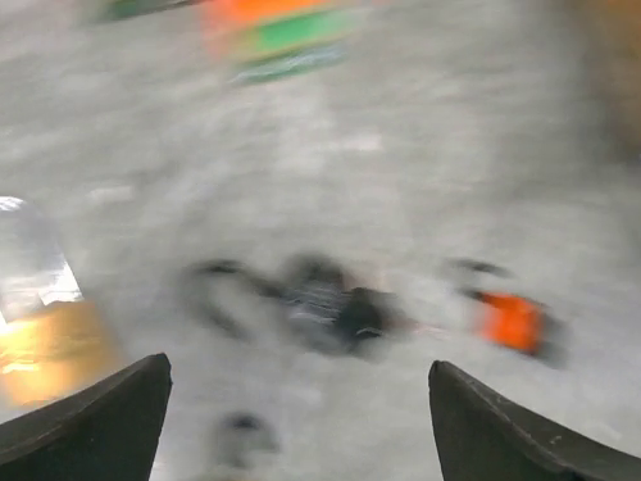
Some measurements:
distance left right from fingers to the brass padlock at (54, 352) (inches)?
Close to 5.7 in to the left.

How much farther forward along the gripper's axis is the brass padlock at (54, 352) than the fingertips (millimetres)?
The brass padlock at (54, 352) is 79 mm ahead.

